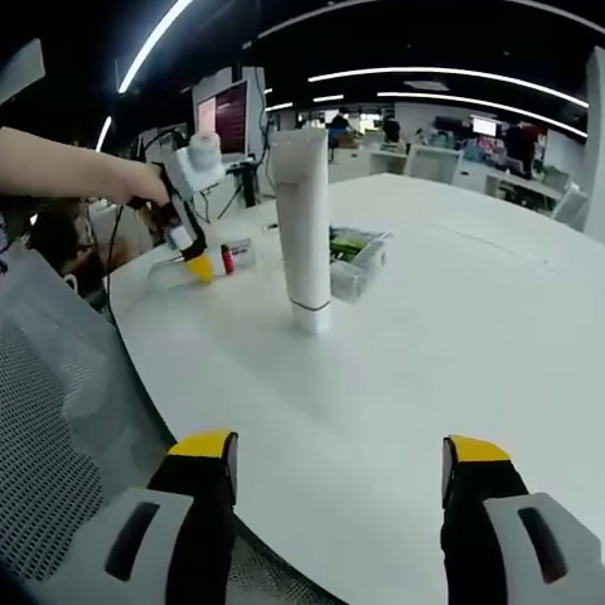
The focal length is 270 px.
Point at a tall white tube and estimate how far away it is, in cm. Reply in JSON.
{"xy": [304, 221], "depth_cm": 19.8}
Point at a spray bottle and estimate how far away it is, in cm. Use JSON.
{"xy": [227, 257], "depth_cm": 36.5}
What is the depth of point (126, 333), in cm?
27.6
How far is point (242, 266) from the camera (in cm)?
39.4
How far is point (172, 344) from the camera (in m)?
0.26
